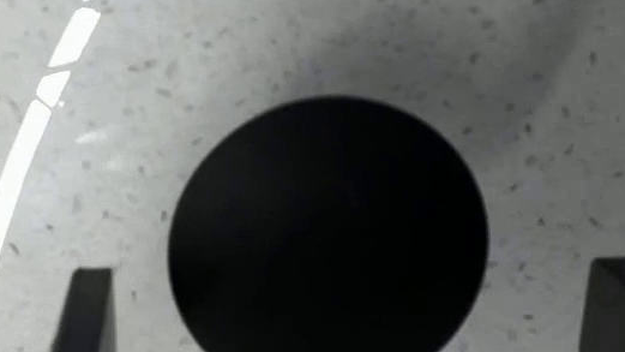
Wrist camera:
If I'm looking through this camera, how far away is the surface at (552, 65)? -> Approximately 8.9 in.
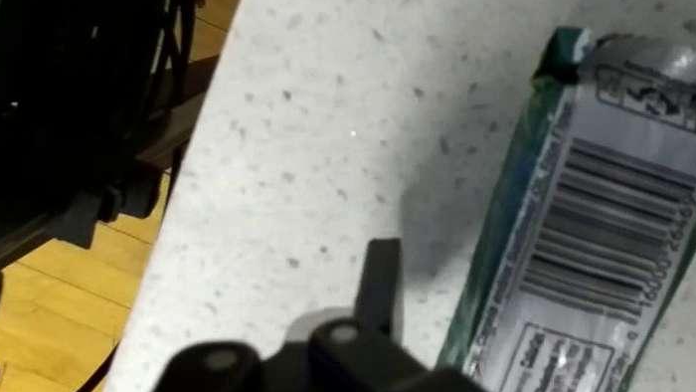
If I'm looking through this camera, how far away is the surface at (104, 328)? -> Approximately 47.7 in.
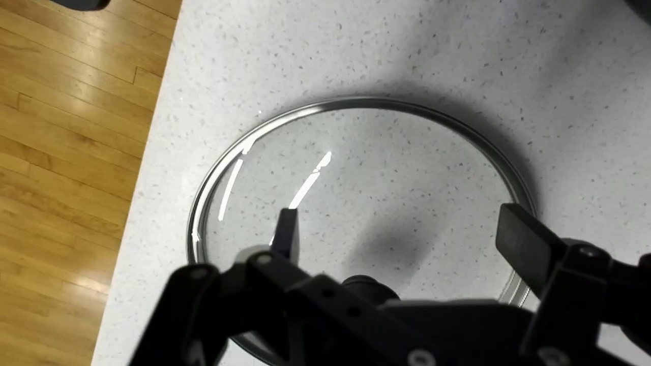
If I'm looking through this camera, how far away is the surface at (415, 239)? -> Approximately 11.9 in.
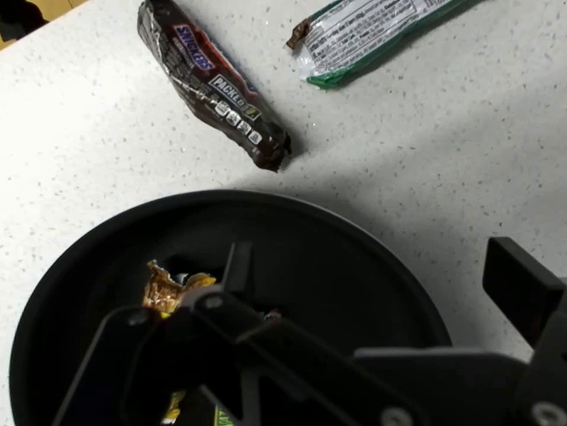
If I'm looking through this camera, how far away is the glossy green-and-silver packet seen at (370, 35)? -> Approximately 9.7 in.
